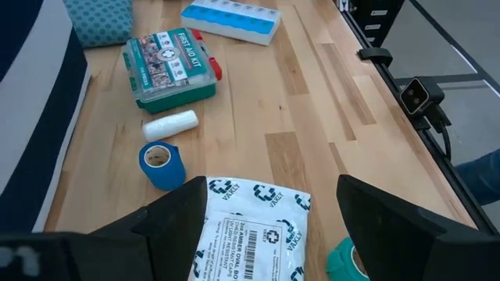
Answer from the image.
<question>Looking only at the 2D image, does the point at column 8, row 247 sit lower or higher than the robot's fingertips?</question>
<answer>lower</answer>
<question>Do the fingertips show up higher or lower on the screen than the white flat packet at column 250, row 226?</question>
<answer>higher</answer>
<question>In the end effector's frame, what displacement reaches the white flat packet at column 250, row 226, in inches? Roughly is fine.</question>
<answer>0 left, 4 down, 4 forward</answer>
